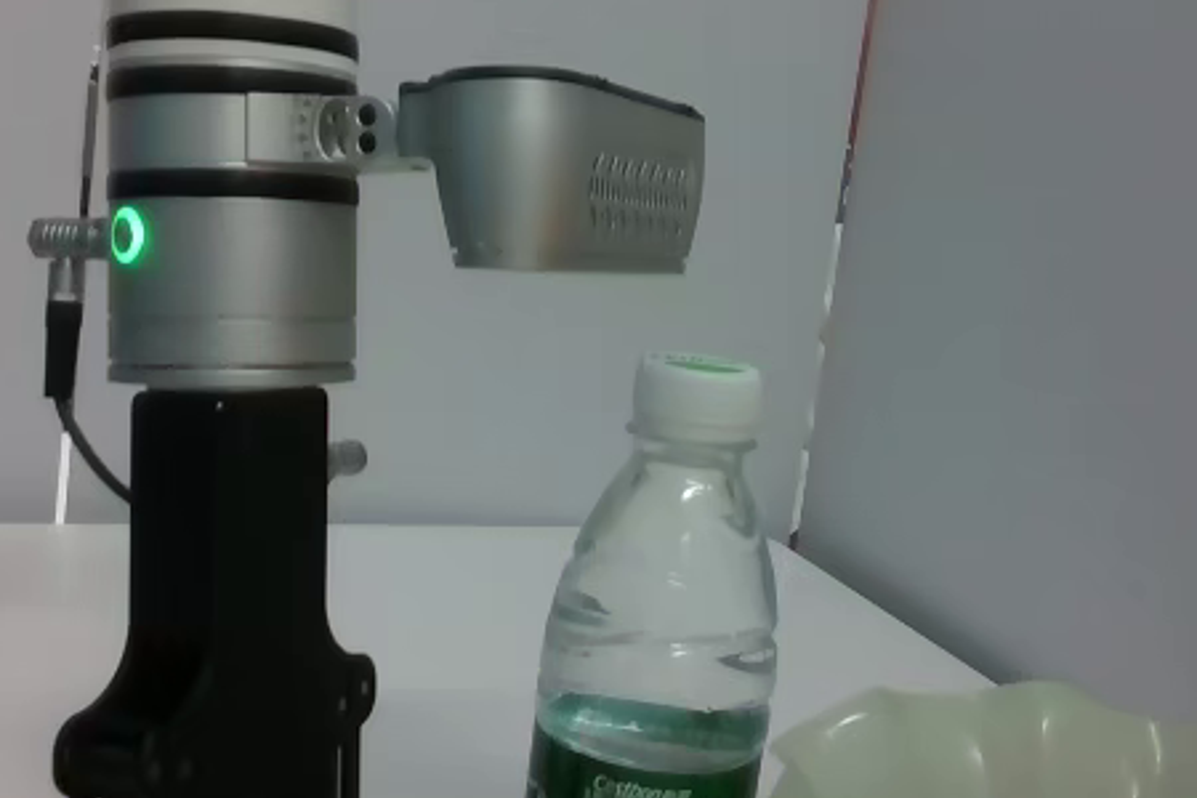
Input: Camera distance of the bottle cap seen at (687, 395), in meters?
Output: Approximately 0.39 meters.
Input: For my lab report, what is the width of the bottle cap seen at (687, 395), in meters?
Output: Approximately 0.02 meters.
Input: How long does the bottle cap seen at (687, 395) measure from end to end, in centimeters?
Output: Approximately 3 centimeters.
